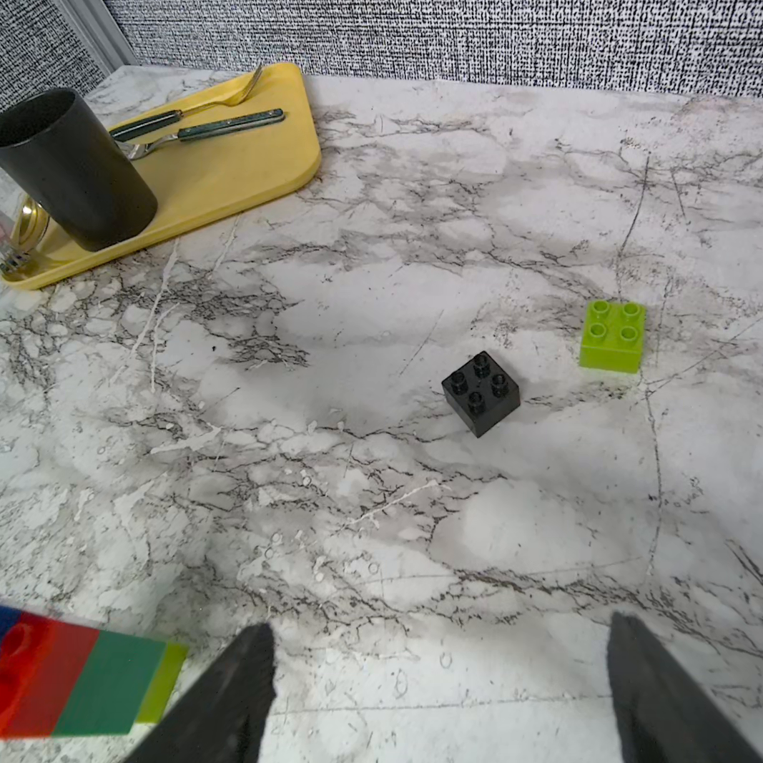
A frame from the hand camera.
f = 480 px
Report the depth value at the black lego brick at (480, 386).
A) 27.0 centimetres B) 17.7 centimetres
A
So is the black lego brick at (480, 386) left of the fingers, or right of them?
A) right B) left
A
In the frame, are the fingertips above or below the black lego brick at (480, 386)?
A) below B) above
A
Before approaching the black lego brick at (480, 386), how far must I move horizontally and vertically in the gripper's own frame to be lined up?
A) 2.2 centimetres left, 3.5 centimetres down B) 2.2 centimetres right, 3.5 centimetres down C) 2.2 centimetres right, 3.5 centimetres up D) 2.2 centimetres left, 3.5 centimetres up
B
